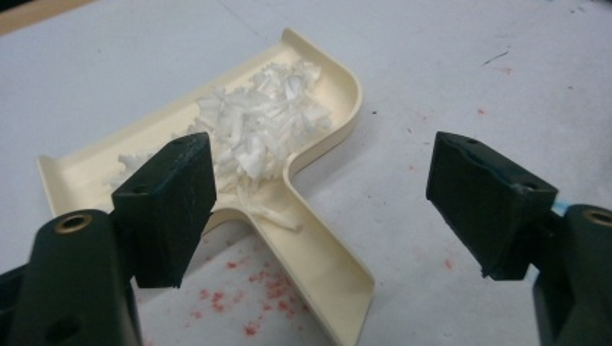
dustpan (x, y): (318, 238)
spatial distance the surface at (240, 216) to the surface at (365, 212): 6.4cm.
